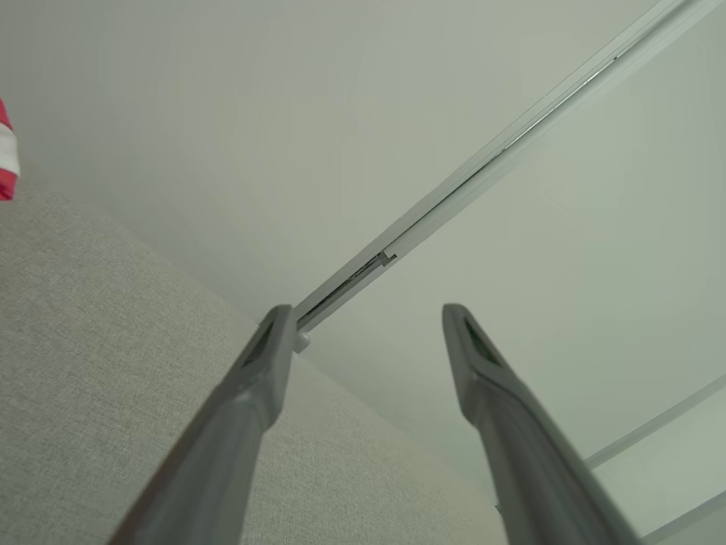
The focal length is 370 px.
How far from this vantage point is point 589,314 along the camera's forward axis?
887 mm

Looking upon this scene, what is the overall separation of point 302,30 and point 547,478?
0.670 meters

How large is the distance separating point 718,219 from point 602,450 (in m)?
0.768

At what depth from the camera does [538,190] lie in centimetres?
73.5

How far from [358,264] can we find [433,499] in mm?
446

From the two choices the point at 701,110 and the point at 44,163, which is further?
the point at 701,110

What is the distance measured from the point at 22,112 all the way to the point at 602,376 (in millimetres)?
1366

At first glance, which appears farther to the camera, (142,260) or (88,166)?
(88,166)

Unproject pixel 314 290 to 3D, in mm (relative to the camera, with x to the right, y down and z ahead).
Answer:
(-100, 37, 783)

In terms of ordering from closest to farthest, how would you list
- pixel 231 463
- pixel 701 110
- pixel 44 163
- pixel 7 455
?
pixel 231 463
pixel 7 455
pixel 44 163
pixel 701 110

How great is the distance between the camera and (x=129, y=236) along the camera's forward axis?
1.250 ft

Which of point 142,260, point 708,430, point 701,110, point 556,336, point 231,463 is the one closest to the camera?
point 231,463

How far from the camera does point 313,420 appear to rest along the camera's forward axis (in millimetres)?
386

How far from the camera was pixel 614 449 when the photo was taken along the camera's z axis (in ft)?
3.683

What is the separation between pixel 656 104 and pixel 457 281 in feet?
1.647

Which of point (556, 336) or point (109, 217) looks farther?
point (556, 336)

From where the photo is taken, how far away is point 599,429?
108.2 centimetres

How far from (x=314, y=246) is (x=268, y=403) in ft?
2.175

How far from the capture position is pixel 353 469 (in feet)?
1.234

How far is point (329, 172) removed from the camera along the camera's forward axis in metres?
0.678

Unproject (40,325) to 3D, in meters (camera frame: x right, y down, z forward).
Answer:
(-0.199, 0.033, 0.230)

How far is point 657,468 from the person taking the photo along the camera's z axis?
1.194 meters

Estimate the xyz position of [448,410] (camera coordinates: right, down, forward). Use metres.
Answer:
(0.231, 0.371, 0.978)
